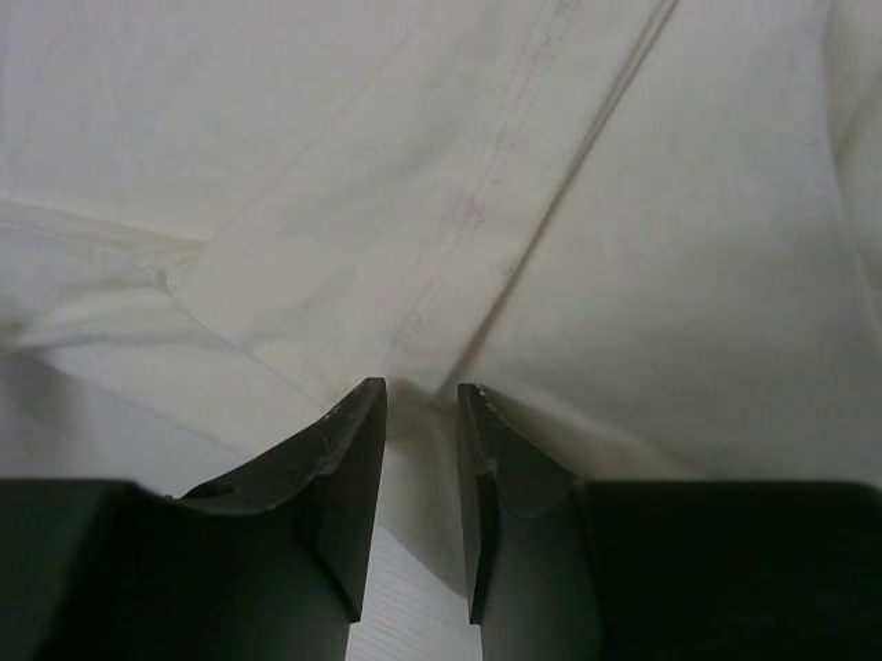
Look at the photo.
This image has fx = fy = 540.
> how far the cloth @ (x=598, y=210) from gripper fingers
0.068 m.
